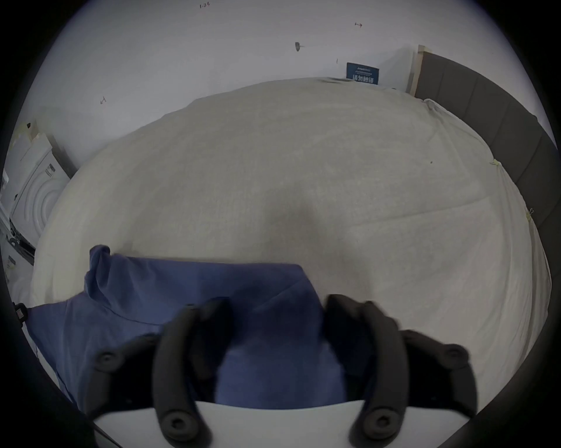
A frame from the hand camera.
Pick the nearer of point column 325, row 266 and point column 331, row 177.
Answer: point column 325, row 266
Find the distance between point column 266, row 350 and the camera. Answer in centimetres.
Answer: 9.7 cm
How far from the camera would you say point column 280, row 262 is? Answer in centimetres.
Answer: 12.8 cm
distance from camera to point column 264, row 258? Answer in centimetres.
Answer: 13.1 cm
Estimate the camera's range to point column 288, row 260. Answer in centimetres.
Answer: 12.9 cm
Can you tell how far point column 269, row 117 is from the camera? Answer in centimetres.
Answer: 27.2 cm
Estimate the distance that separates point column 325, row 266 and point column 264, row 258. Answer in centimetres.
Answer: 4.9 cm
